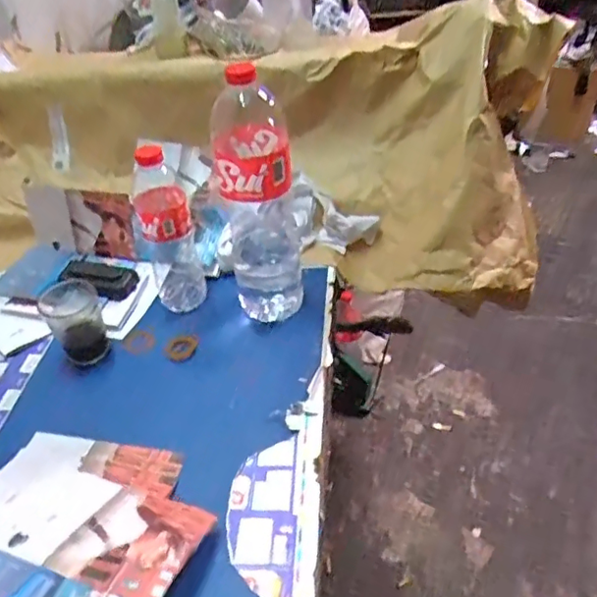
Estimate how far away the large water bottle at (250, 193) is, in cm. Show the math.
Edge pixels: (239, 62), (267, 324)
Real size ≈ 31.2 cm
Apparent size = sqrt((267 - 239)^2 + (324 - 62)^2) = 263 px
Focal length ≈ 560 px
Depth = focal length * real size / apparent size = 560 * 31.2 / 263 = 66.4 cm
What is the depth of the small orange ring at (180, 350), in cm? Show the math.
Edge pixels: (165, 348), (197, 348)
Real size ≈ 4.0 cm
Apparent size = 197 - 165 = 32 px
Depth = focal length * real size / apparent size = 560 * 4.0 / 32 = 70.0 cm
